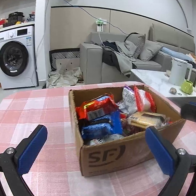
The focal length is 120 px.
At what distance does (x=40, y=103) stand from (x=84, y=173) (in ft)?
1.011

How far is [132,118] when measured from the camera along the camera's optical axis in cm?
22.5

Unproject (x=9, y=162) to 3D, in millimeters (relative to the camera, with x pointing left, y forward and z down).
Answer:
(56, 50, 42)

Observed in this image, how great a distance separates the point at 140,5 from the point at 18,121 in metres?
2.783

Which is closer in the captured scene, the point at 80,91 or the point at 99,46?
the point at 80,91

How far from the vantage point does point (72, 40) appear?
1864 millimetres

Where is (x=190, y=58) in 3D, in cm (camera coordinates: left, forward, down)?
(-216.9, 199.1, -89.1)

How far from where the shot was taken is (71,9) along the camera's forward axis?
1570 mm

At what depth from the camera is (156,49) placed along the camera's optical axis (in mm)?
1701

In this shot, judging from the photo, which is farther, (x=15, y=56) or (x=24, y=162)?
(x=15, y=56)

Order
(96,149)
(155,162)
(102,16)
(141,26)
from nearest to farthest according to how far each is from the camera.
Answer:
(96,149), (155,162), (102,16), (141,26)

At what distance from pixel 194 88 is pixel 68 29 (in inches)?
80.37

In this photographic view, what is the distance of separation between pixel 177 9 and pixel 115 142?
152.02 inches

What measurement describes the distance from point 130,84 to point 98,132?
0.482 meters

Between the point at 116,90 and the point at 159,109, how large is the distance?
12.0 centimetres

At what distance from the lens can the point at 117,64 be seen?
1.369 m

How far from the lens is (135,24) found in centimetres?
198.6

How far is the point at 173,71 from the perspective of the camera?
89.4 cm

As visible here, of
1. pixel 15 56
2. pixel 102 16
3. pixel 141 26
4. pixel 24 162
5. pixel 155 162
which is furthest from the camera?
pixel 141 26

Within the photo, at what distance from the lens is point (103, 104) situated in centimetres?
19.0

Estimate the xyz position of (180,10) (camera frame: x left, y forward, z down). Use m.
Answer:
(-2.464, 2.021, -2.513)

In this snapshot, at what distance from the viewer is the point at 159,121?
0.683ft

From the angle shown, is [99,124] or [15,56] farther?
[15,56]
